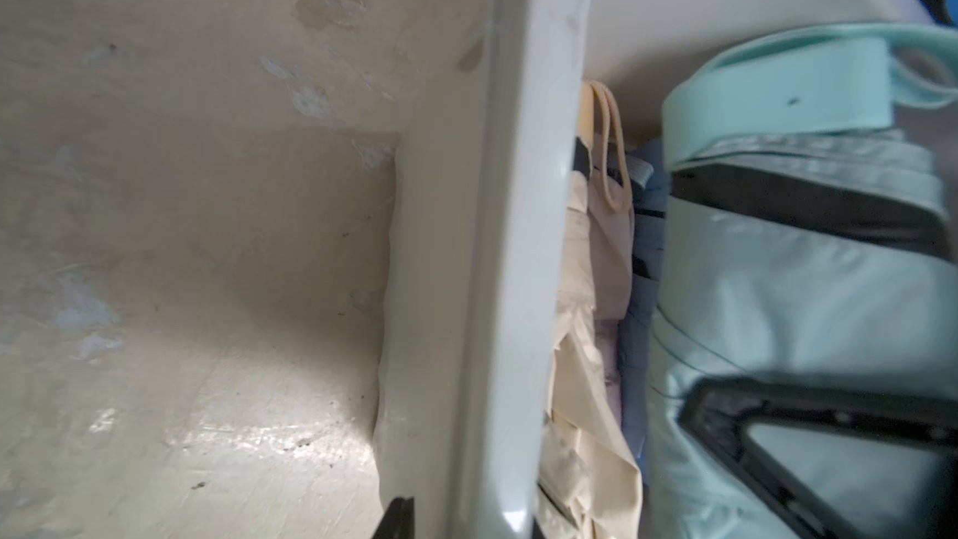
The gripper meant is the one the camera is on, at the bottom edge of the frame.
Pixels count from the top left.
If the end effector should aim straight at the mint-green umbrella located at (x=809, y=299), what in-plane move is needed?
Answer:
3.6 in to the right; 1.8 in up
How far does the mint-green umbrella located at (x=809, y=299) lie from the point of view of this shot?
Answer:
3.8 in
